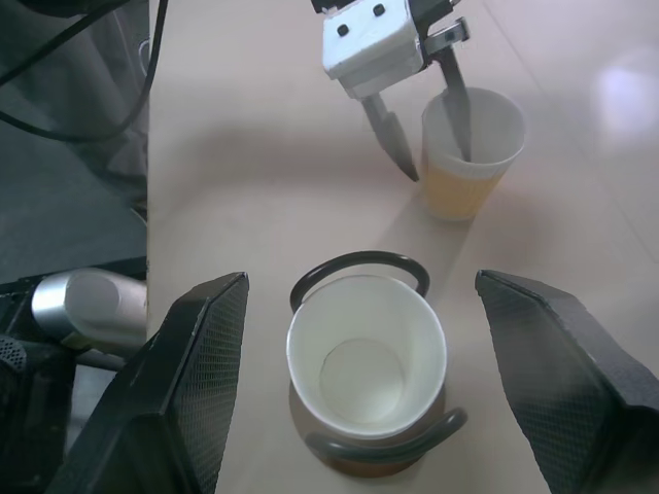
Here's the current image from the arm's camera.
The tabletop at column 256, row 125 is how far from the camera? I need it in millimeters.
It's 396 millimeters away.
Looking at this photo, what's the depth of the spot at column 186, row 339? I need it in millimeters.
About 68 millimeters from the camera.
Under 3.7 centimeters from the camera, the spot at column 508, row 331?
nope
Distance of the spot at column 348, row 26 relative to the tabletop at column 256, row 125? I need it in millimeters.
It comes to 201 millimeters.
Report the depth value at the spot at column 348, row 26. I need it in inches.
Roughly 8.3 inches from the viewpoint.
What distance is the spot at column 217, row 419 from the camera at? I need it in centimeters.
About 7.7 centimeters from the camera.
